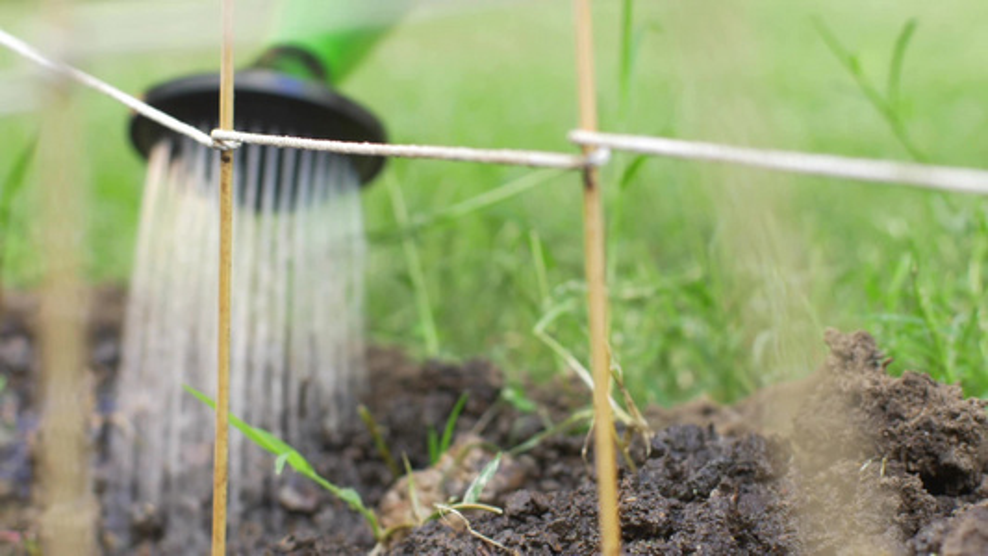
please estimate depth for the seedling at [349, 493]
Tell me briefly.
46.3cm.
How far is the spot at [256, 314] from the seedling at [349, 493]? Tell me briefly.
That's roughly 17.3cm.
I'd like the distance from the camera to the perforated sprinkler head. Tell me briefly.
About 60.1cm.
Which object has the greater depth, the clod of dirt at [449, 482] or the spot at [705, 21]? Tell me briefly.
The clod of dirt at [449, 482].
